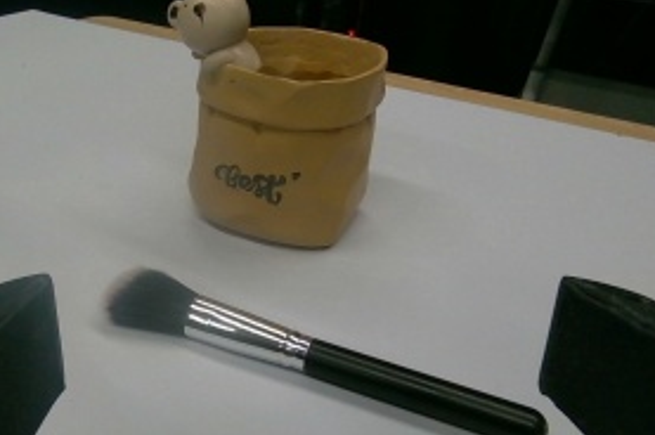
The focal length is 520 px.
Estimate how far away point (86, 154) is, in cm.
30.9
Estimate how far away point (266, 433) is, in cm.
15.9
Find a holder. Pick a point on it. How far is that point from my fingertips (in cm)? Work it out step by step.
Where the fingertips would meet: at (295, 303), depth ≈ 11.2 cm
Holder: at (287, 133), depth ≈ 19.7 cm
Forward = object depth - fingertip depth = 19.7 - 11.2 = 8.5 cm
Right of the fingertips ≈ 0.4 cm
Down from the fingertips ≈ -6.0 cm
Straight-line distance = √(forward² + right² + down²) = √(8.5² + 0.4² + (-6.0)²) = 10.4 cm
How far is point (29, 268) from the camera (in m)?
0.223
